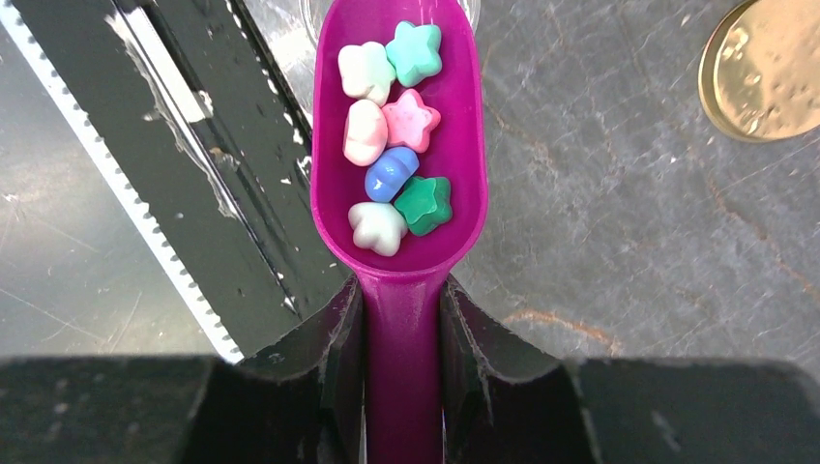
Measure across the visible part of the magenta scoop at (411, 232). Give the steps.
True size ≈ 5.0 cm
Edges: (319, 232), (480, 232)
Size in the image = 480 - 319 = 161 px
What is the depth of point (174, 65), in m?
0.251
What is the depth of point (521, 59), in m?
0.247
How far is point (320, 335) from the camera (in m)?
0.088
